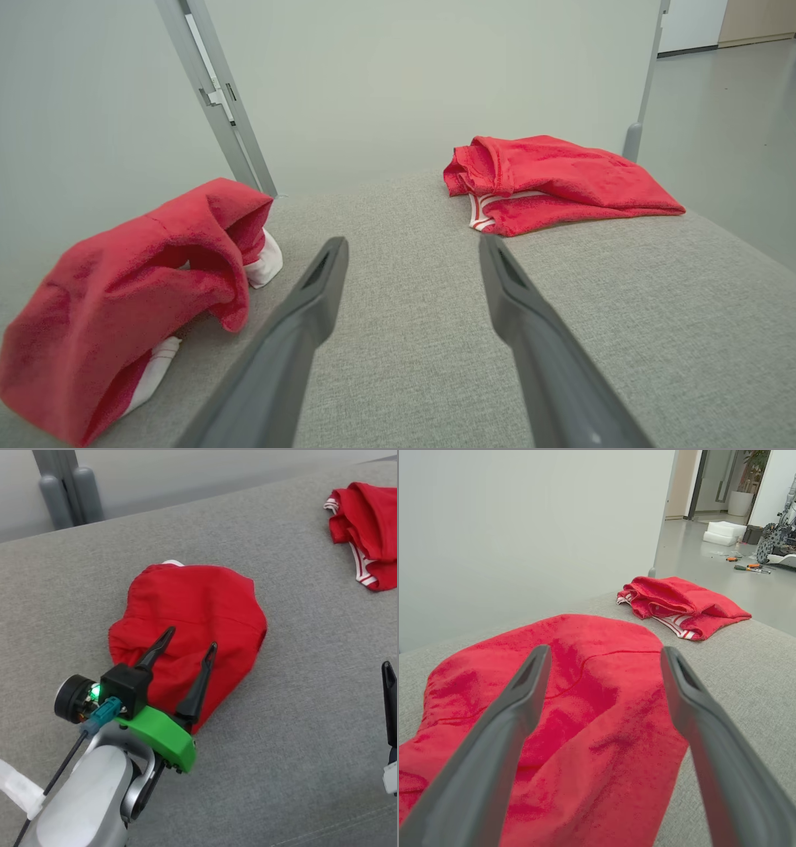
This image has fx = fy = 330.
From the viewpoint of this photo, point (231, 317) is 23.9 cm away.
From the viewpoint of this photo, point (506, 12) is 67.7 cm away.
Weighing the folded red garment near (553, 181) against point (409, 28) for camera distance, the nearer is the folded red garment near (553, 181).
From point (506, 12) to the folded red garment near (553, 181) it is 55.2 cm.
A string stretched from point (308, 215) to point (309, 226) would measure 3.1 cm.
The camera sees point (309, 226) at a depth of 37.5 cm.
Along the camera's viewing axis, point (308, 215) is 40.2 cm out.
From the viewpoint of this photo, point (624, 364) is 19.3 cm away.
